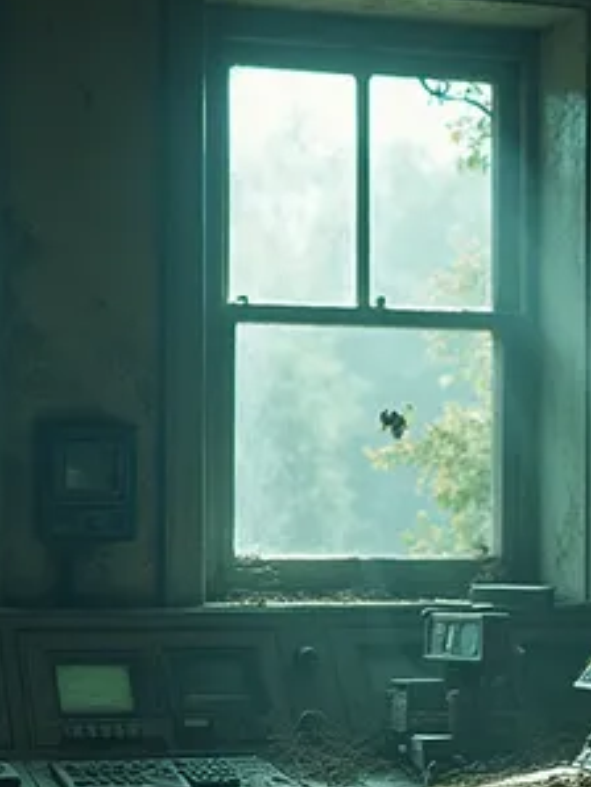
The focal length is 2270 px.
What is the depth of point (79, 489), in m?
5.914
